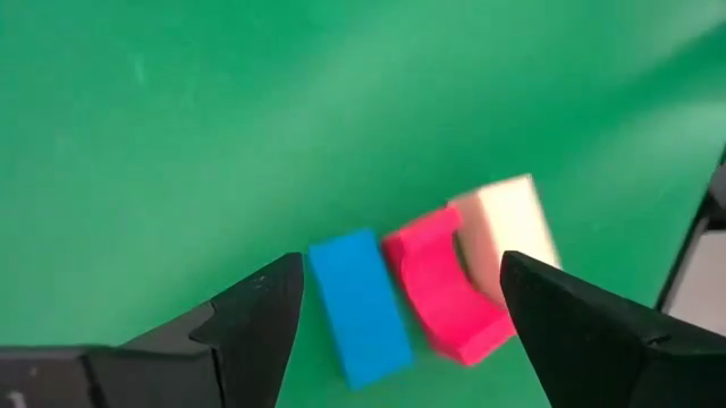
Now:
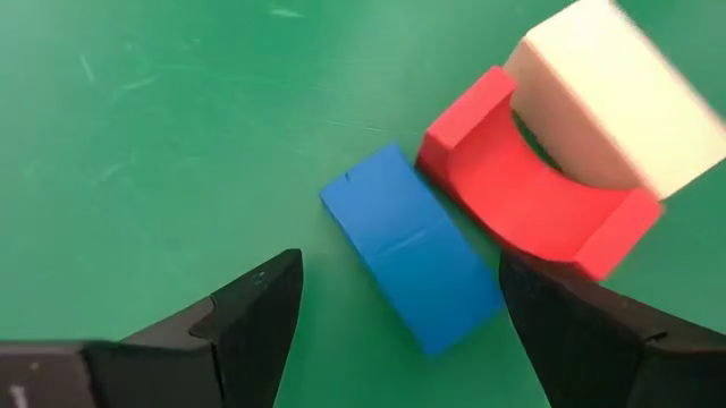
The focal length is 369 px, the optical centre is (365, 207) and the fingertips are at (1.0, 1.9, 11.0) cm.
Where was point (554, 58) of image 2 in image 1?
[490, 212]
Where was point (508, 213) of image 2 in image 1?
[431, 304]
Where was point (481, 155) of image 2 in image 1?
[427, 260]
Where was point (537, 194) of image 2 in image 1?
[451, 294]
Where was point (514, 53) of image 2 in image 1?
[466, 199]
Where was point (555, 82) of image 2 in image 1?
[486, 227]
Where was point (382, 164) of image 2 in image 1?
[359, 244]
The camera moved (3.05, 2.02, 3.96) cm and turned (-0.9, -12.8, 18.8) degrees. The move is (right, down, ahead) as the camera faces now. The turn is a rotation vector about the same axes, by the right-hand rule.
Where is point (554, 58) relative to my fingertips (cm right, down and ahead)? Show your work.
Match in image 1: (490, 212)
Lens distortion: small
With the camera's turn undone = (490, 212) rotated by (0.9, 12.8, -18.8) degrees = (583, 147)
Parallax in y = 147 - 58 = 89 px
Pixels from centre = 147 - 207 = -60 px
Depth = (focal length * move down - pixels from centre * move ahead) / parallax = (369 * 2.02 - (-60) * 3.96) / 89 = (745.38 - (-237.6)) / 89 = 982.98 / 89 = 11.0 cm
Right of the camera = (x - centre x) * depth / focal length = (554 - 365) * 11.0 / 369 = 5.6 cm
Down from the camera = (y - centre y) * depth / focal length = (58 - 207) * 11.0 / 369 = -4.4 cm
Offset = (right, down, depth) - fingertips = (5.6, -4.4, 11.0) - (1.0, 1.9, 11.0) = (4.6, -6.3, 0.0) cm
Would the fingertips close on that exact spot? no
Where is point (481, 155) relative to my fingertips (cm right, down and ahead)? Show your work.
Match in image 1: (427, 260)
Lens distortion: small
With the camera's turn undone = (427, 260) rotated by (0.9, 12.8, -18.8) degrees = (529, 219)
Parallax in y = 219 - 155 = 64 px
Pixels from centre = 219 - 207 = 12 px
Depth = (focal length * move down - pixels from centre * move ahead) / parallax = (369 * 2.02 - 12 * 3.96) / 64 = (745.38 - 47.52) / 64 = 697.86 / 64 = 10.9 cm
Right of the camera = (x - centre x) * depth / focal length = (481 - 365) * 10.9 / 369 = 3.4 cm
Down from the camera = (y - centre y) * depth / focal length = (155 - 207) * 10.9 / 369 = -1.5 cm
Offset = (right, down, depth) - fingertips = (3.4, -1.5, 10.9) - (1.0, 1.9, 11.0) = (2.4, -3.4, -0.1) cm
Would the fingertips close on that exact spot? no
